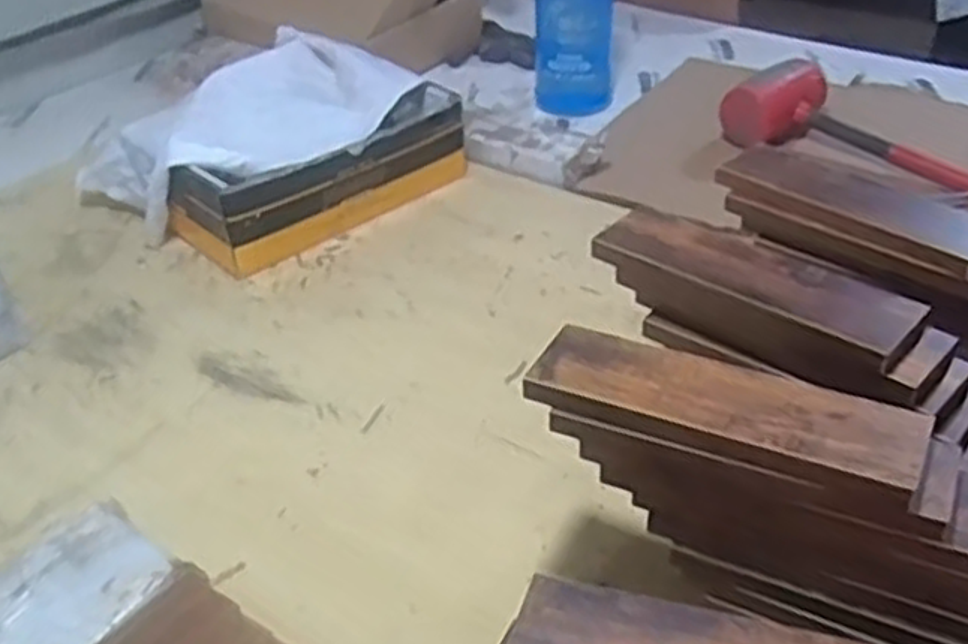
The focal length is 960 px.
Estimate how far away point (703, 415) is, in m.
0.520
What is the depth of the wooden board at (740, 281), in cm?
62.4
